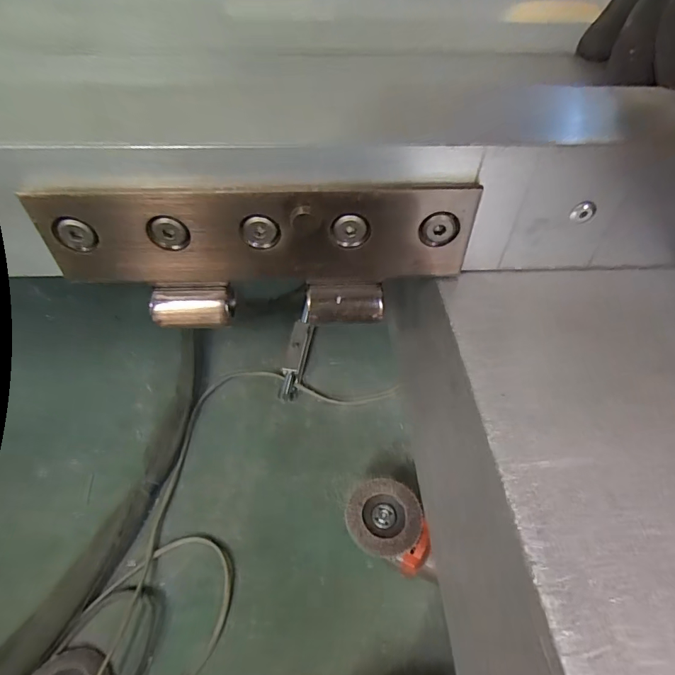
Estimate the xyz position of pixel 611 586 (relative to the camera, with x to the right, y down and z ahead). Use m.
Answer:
(0.064, 0.058, 0.103)

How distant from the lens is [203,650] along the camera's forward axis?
1.775ft

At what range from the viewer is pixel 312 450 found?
716mm

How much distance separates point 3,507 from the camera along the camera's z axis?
0.64m

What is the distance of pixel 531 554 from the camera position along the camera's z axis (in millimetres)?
107

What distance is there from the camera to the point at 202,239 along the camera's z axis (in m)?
0.15

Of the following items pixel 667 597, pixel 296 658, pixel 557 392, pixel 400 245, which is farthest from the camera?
pixel 296 658

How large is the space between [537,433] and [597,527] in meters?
0.03

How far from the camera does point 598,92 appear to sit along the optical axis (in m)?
0.17

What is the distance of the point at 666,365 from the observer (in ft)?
0.48

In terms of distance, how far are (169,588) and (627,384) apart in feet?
2.08

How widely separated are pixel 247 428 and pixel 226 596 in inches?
9.52

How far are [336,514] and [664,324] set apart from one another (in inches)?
22.47

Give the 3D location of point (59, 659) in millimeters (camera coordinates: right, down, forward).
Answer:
(-334, 386, 530)

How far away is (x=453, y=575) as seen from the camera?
0.553 ft

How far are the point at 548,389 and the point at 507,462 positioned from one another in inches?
1.22

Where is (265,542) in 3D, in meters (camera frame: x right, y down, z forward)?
(-0.102, 0.289, 0.625)

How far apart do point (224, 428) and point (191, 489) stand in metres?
0.10

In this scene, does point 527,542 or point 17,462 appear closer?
point 527,542

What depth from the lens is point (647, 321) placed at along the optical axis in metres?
0.16

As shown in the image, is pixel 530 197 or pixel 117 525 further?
pixel 117 525

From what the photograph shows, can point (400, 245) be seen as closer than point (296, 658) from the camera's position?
Yes

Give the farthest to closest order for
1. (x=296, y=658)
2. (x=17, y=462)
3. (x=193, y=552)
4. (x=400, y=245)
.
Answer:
(x=17, y=462), (x=193, y=552), (x=296, y=658), (x=400, y=245)
